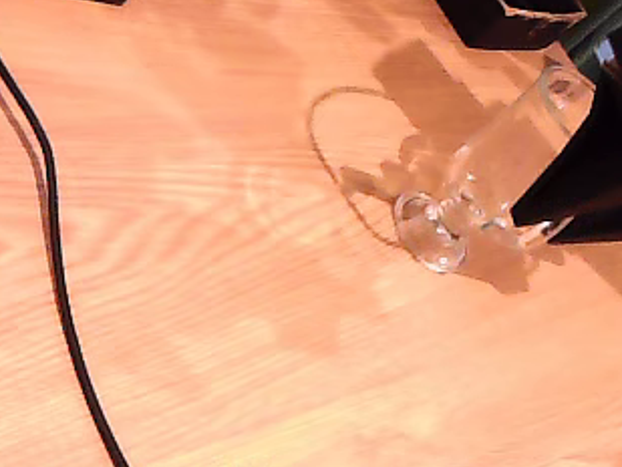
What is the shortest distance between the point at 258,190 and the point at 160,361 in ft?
0.430

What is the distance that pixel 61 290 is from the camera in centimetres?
36.6

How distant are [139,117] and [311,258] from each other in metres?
0.113

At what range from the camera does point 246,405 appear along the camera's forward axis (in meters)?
0.395

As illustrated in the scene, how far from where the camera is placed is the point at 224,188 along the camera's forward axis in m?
0.464

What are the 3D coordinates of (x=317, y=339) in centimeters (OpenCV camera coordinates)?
(0.3, 5.2, 44.4)

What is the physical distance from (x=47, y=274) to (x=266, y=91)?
0.206 m

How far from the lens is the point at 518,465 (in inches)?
19.03

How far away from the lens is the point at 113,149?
43.3cm

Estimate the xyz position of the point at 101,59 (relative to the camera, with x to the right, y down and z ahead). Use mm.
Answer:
(-106, -88, 465)

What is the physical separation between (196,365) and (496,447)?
181 mm

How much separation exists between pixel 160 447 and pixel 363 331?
0.482 feet

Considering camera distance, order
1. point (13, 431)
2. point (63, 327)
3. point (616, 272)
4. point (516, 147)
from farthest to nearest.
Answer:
point (616, 272), point (516, 147), point (63, 327), point (13, 431)

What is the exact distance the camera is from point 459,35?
716 mm

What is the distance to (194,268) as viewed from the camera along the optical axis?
16.61 inches

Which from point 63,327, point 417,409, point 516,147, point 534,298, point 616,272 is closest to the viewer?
point 63,327

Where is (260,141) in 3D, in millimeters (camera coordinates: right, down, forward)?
(-28, -50, 504)

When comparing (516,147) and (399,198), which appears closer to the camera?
(516,147)

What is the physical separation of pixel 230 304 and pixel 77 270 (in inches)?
3.03

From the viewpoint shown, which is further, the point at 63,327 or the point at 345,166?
the point at 345,166

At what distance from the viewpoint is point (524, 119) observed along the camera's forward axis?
49.2cm

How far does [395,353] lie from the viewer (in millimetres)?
474

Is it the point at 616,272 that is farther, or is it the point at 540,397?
the point at 616,272
